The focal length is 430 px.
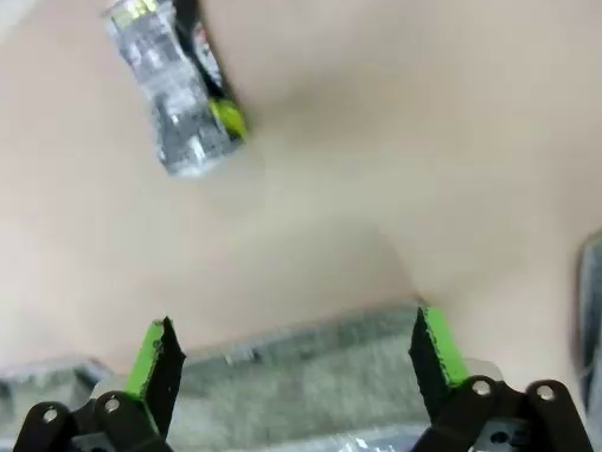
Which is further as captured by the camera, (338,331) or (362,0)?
(338,331)

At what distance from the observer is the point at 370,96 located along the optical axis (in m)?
0.23

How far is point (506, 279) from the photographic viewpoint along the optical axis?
267 millimetres

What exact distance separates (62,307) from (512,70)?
38.9 cm

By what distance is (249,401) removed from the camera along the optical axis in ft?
0.91

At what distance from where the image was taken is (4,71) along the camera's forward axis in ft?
0.80

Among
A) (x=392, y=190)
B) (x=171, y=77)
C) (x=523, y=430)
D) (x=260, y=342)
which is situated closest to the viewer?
(x=523, y=430)

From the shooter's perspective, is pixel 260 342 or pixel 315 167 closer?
pixel 315 167

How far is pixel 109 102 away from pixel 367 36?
0.533ft

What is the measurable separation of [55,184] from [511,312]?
0.34m

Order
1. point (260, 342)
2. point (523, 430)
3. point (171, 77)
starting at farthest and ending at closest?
1. point (260, 342)
2. point (171, 77)
3. point (523, 430)

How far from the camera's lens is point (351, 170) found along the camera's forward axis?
9.78 inches

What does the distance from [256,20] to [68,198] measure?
0.19 meters

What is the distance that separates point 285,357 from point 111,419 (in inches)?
8.69

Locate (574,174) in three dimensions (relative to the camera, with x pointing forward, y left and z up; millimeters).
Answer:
(226, -168, 31)

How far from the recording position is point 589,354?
0.27m

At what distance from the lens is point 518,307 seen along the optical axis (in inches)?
10.85

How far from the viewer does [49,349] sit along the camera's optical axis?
0.37 m

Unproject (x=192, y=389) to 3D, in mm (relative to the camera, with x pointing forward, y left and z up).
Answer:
(313, 84, -128)

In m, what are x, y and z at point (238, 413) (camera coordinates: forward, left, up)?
(0.271, 0.042, -0.127)

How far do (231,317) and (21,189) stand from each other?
194mm

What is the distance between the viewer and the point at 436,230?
25.8 cm

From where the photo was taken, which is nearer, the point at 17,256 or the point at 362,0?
the point at 362,0
